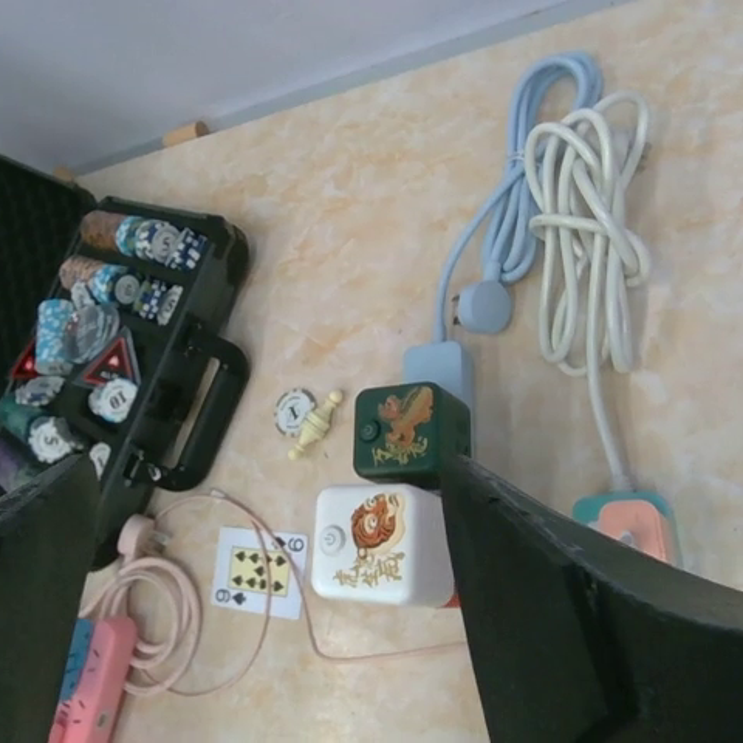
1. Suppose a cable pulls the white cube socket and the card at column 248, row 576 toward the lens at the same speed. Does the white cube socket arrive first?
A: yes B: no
A
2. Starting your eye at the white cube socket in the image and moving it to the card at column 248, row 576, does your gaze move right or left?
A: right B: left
B
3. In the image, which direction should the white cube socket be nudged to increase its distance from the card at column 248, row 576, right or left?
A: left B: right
B
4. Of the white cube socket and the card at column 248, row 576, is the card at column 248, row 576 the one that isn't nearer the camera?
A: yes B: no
A
